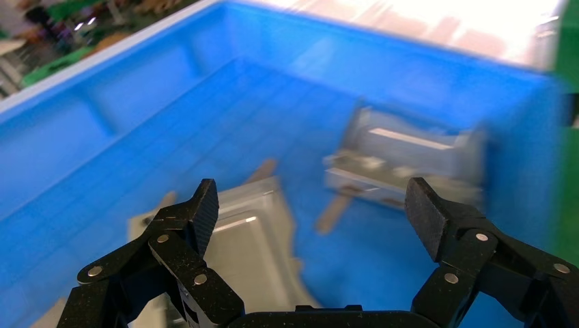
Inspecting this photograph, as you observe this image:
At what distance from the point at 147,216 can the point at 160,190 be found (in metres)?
0.028

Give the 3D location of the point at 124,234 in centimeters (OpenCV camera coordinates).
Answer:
(-13.0, 5.3, 23.2)

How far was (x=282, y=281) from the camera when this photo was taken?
8.04 inches

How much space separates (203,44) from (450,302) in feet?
1.168

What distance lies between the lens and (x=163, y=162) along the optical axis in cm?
27.9

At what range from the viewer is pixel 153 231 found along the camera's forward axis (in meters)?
0.114

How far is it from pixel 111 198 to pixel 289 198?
0.505 ft

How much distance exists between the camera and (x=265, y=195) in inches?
9.72

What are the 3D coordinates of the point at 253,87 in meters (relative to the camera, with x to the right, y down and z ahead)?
(-0.043, -0.095, 0.352)

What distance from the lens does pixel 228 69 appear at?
1.247 feet

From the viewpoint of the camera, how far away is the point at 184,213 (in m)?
0.124

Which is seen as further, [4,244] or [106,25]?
[106,25]

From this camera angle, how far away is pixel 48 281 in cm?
20.9

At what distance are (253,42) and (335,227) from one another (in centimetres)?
25.6

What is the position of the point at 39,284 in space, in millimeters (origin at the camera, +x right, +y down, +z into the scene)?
(-176, 82, 207)

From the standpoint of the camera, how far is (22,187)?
0.806 ft

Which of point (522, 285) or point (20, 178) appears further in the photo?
point (20, 178)

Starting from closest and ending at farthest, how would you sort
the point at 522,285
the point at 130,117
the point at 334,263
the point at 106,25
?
the point at 522,285 → the point at 334,263 → the point at 130,117 → the point at 106,25

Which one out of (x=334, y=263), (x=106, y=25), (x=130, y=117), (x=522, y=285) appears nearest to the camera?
(x=522, y=285)

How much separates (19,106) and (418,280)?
0.322 m

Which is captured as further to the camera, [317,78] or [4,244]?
[317,78]

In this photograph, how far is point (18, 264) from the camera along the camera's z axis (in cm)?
21.7

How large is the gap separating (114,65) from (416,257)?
305 mm
